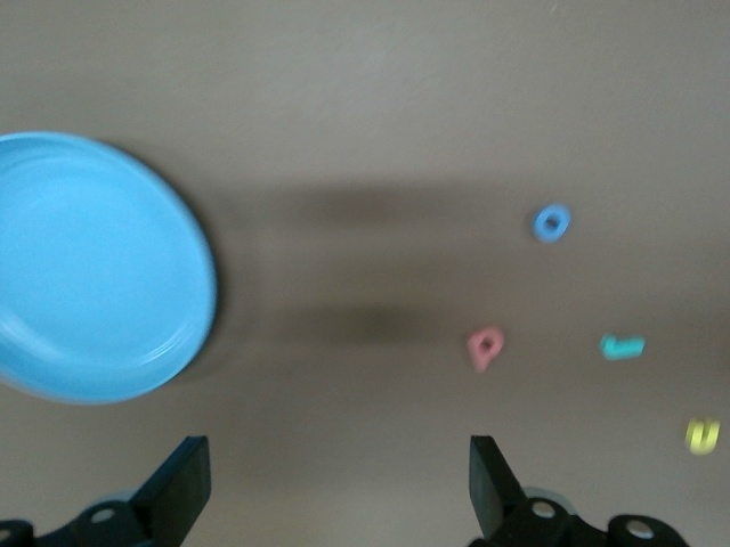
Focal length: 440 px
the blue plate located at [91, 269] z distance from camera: 32.7 centimetres
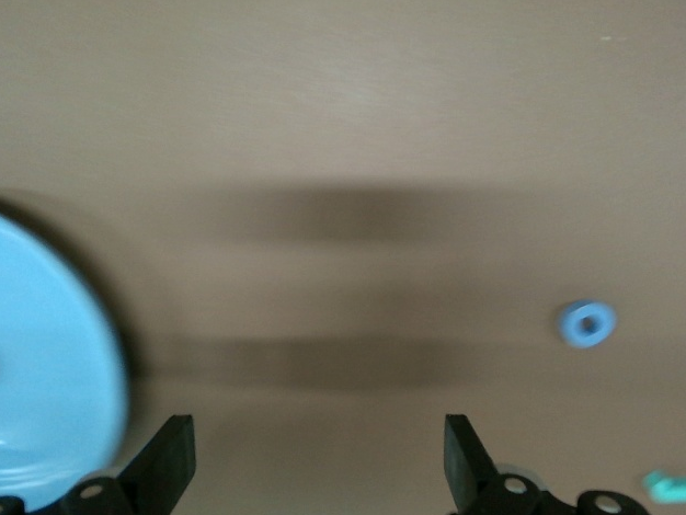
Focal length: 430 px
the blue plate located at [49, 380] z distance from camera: 24.1 centimetres
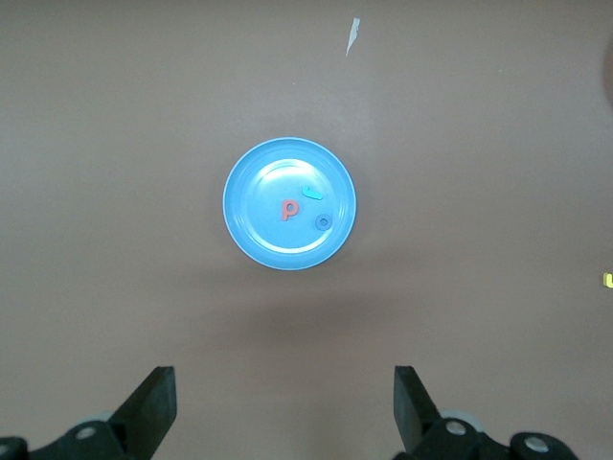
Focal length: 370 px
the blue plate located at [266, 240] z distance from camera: 57.5 centimetres
